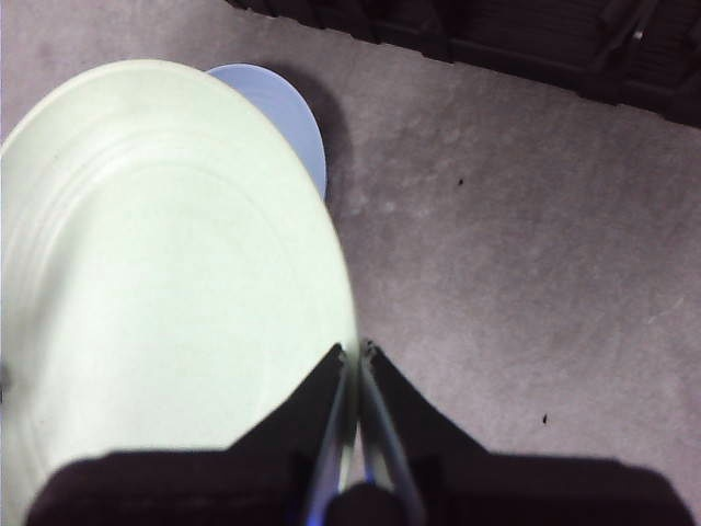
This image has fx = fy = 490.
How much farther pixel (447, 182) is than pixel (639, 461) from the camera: 2.3 in.
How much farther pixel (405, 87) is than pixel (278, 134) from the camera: 9.0 in.
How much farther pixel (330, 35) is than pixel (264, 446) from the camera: 12.6 in.
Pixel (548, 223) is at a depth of 12.7 in.
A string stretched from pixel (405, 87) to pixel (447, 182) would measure 3.2 in.
